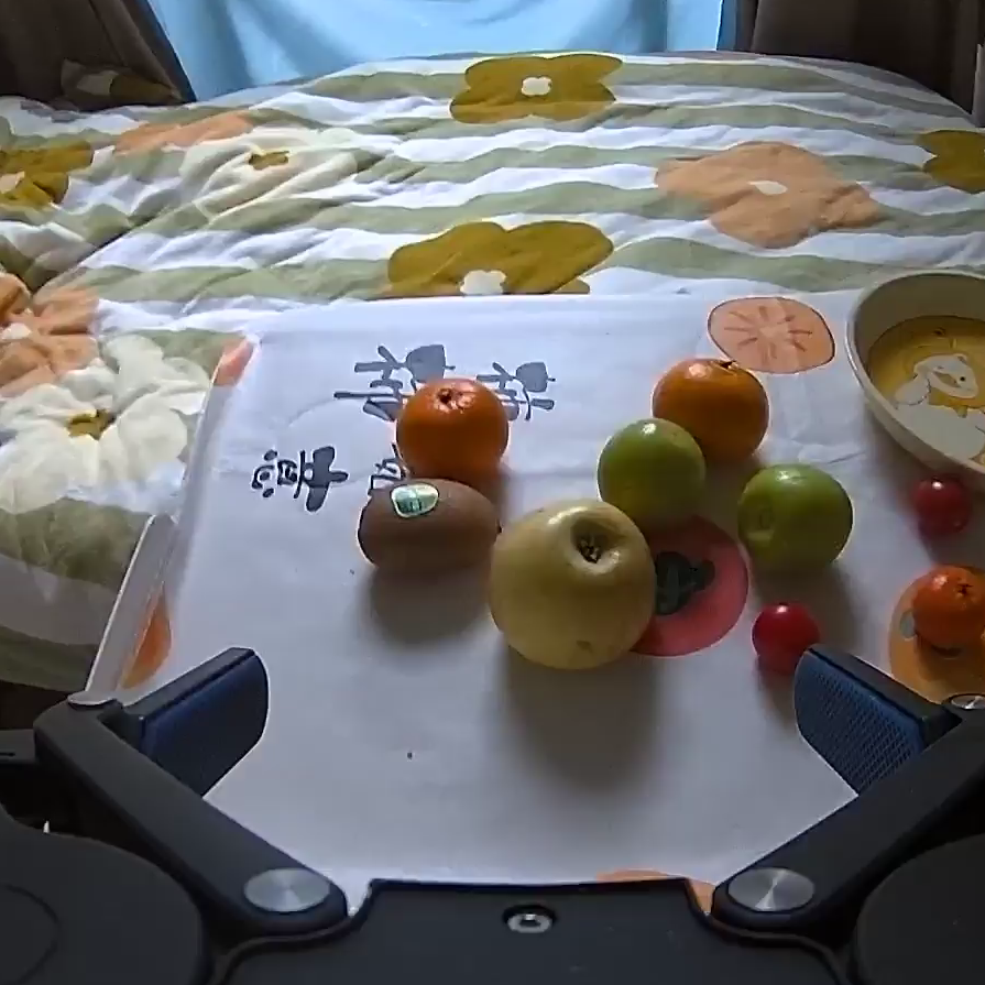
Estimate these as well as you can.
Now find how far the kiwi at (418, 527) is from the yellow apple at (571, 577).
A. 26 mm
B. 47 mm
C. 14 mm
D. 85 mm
D
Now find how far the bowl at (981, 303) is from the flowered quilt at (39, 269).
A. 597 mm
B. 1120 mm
B
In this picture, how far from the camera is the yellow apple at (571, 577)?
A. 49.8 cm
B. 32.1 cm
B
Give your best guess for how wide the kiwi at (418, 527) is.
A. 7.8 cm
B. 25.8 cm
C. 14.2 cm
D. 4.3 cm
D
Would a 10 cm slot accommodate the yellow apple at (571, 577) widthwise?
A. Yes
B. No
A
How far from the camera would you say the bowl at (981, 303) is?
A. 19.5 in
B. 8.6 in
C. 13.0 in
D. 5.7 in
A
